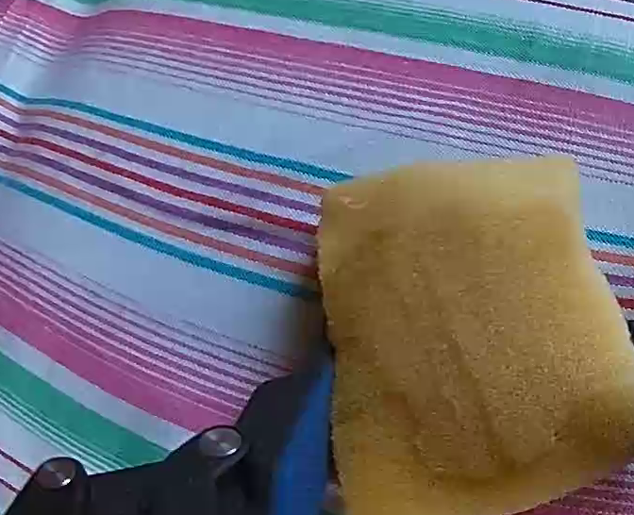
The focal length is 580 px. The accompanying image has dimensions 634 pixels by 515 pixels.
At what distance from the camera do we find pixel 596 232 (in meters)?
0.127

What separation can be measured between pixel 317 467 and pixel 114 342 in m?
0.079

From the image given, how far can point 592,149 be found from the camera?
0.133 m

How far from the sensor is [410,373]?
0.107 metres

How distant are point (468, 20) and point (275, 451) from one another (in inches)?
5.15

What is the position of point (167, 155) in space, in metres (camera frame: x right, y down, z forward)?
(-0.046, -0.029, 0.169)

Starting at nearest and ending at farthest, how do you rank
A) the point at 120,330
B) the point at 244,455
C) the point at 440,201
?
the point at 244,455
the point at 440,201
the point at 120,330

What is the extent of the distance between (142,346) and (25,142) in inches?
3.71

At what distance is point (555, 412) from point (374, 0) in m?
0.133

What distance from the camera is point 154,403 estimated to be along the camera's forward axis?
0.480 ft

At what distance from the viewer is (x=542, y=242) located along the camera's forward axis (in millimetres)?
104

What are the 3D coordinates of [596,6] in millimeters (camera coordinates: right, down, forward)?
(81, -75, 145)

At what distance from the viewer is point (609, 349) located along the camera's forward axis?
0.093 meters

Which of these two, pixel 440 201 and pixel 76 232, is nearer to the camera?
pixel 440 201

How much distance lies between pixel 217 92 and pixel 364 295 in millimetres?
89

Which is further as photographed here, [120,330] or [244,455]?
[120,330]

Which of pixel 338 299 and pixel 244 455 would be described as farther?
pixel 338 299

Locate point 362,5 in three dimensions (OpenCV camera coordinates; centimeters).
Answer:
(1.2, -7.8, 16.8)

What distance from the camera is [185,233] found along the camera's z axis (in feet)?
0.521

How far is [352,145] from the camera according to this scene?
15.3 cm

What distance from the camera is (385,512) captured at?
10.1cm

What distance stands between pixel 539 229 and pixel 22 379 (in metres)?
0.153

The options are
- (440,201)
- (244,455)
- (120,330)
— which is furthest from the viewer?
(120,330)
